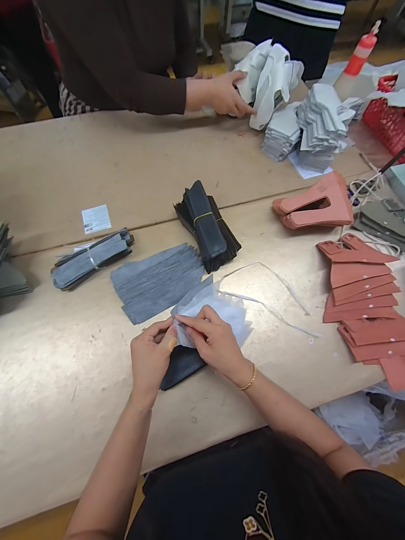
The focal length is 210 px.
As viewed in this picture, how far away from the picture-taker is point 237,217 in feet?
1.976

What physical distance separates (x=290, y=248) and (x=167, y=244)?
0.334 m

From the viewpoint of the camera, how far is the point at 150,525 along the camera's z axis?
360mm

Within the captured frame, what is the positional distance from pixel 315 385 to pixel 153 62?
105.5 cm

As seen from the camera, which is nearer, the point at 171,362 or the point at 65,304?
the point at 171,362

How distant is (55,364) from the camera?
1.469 feet

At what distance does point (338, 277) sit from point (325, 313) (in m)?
0.094

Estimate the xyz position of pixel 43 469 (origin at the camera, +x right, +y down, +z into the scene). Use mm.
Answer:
(-289, 363, 380)

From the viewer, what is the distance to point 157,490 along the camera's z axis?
1.259ft

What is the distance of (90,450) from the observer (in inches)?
15.37

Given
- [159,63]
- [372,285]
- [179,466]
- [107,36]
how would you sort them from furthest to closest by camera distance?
[159,63], [107,36], [372,285], [179,466]

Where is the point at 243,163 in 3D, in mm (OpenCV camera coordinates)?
(130, -340, 669)

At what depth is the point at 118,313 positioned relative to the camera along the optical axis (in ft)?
1.626

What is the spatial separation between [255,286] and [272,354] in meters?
0.161

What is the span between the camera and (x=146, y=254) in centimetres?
55.7

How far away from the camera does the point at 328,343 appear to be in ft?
1.561

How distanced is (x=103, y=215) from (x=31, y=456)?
1.773ft

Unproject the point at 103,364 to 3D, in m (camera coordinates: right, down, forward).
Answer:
(-0.215, 0.204, 0.454)

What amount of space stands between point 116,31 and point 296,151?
23.43 inches

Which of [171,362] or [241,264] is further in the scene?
[241,264]

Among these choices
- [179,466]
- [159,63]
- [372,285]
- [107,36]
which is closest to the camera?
[179,466]

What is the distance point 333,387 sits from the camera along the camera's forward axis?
0.448m

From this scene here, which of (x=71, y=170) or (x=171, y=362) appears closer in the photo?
(x=171, y=362)
